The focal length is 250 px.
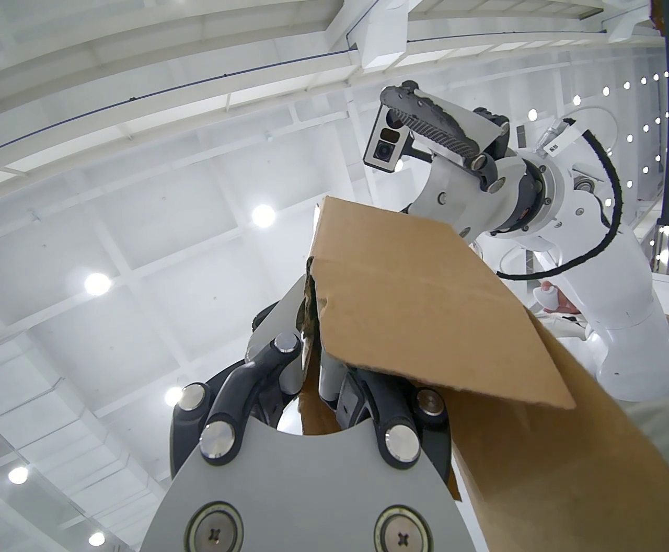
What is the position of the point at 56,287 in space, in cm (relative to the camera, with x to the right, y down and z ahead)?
(-331.2, 27.0, 307.0)

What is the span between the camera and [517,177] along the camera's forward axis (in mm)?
157

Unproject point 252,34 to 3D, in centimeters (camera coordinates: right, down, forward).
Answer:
(-70.0, -242.6, 254.1)

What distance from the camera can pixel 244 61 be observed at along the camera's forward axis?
2.596m

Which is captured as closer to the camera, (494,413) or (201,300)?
(494,413)

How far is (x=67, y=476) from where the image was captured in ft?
12.327

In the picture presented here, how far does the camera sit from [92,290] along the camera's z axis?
3155mm

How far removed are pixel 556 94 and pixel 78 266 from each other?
24.015 ft

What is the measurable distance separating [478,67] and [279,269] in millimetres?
4017

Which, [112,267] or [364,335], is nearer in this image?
[364,335]

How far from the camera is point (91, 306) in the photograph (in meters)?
3.239

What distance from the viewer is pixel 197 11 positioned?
6.989 ft

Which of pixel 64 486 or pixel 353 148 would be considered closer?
pixel 353 148

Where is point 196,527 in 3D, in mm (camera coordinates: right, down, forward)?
(-24, 50, 45)

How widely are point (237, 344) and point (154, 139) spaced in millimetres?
2706

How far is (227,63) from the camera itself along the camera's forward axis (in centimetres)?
255.9

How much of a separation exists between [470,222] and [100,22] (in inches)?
125.15

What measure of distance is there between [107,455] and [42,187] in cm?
413.3

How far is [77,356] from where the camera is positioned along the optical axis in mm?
3414

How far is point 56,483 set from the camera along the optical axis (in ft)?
12.277

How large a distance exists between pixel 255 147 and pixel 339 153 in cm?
101.7

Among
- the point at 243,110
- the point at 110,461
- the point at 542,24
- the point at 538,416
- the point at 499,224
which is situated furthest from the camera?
the point at 110,461

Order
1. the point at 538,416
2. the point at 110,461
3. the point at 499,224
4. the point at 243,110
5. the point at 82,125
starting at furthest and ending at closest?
1. the point at 110,461
2. the point at 243,110
3. the point at 82,125
4. the point at 499,224
5. the point at 538,416
